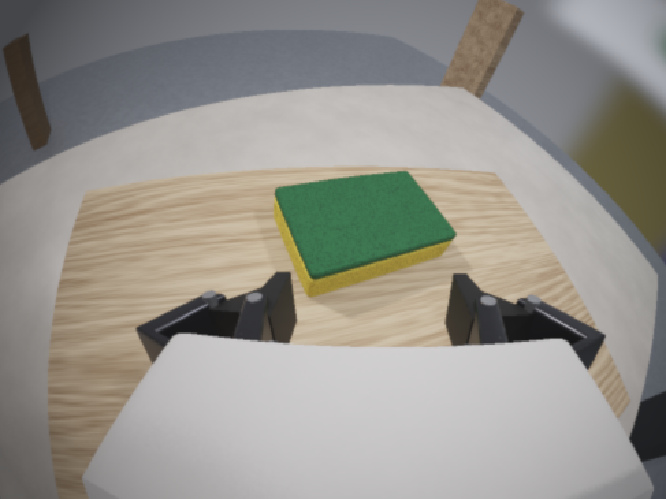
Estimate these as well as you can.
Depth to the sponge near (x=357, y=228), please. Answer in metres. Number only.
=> 0.188
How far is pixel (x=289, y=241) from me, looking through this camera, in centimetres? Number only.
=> 18.9
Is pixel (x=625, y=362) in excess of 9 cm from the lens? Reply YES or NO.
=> YES.
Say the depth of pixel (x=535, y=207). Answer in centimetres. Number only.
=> 31.0
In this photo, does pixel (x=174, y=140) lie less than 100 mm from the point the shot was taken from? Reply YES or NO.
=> NO.
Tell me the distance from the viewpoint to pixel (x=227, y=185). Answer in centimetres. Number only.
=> 23.0
